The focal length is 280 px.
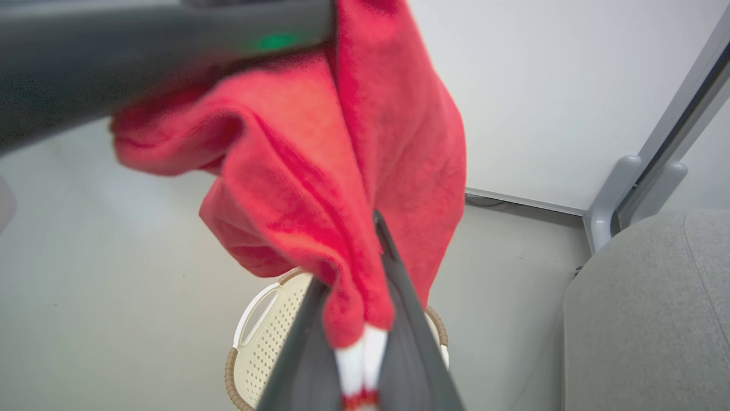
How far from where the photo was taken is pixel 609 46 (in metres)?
0.439

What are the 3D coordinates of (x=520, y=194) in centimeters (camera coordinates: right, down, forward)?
(39.5, -2.3, 68.8)

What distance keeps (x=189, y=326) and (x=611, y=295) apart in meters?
0.746

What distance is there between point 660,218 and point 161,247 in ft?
3.394

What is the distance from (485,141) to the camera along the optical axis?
635mm

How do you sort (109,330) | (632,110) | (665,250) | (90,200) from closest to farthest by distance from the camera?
(665,250), (632,110), (109,330), (90,200)

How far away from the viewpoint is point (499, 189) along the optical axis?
2.304ft

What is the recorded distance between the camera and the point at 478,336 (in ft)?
1.773

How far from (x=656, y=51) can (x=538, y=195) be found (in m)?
0.344

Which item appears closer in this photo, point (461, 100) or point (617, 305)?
point (617, 305)

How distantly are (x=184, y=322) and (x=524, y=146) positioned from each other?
33.16 inches

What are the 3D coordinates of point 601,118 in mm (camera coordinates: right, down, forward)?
(455, -162, 511)

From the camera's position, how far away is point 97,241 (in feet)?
2.648

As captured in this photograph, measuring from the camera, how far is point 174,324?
0.600m

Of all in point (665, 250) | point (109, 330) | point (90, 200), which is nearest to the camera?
point (665, 250)

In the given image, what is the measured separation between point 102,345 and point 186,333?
0.193 meters

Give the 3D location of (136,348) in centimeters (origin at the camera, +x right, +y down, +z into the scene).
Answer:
(-47.8, 30.7, 56.9)

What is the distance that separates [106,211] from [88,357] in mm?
529

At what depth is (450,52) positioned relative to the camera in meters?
0.544

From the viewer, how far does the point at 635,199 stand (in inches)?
22.90

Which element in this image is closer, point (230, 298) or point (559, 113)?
point (559, 113)

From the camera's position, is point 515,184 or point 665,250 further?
point 515,184

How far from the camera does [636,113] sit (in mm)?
483
